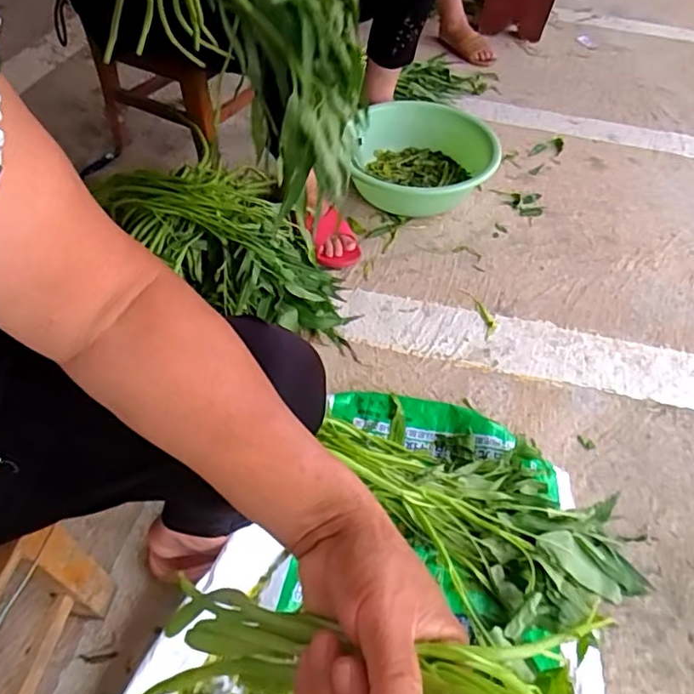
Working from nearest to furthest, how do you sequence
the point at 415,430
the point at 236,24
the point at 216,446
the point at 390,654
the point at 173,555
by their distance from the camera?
the point at 390,654, the point at 216,446, the point at 236,24, the point at 173,555, the point at 415,430

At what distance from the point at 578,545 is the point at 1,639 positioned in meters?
0.697

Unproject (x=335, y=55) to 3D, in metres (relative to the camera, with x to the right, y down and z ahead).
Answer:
(-0.012, -0.306, 0.553)

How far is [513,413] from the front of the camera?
87.8cm

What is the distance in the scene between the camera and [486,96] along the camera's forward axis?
1.488 meters

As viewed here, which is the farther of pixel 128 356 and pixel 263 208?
pixel 263 208

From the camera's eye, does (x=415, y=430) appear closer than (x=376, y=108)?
Yes

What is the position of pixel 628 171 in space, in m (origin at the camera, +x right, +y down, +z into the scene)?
(0.685, -0.427, 1.260)

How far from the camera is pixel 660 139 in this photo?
1.332m

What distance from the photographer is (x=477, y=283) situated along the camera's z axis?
1.036 meters

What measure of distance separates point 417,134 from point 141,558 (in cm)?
99.1

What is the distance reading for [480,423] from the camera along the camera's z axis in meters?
0.819

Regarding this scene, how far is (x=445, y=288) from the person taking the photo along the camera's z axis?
1.029m

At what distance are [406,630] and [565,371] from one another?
0.765 metres

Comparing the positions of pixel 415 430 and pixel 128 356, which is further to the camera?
pixel 415 430

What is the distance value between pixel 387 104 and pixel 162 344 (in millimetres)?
1080

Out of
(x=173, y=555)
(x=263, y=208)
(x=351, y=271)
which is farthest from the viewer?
(x=351, y=271)

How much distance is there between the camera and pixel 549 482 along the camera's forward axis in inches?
29.96

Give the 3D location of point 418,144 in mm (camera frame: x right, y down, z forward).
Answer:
(167, -476, 1240)

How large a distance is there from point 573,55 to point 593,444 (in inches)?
53.34

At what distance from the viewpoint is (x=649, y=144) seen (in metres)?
1.325

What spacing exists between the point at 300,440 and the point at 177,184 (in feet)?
2.528

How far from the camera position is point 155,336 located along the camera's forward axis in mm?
317
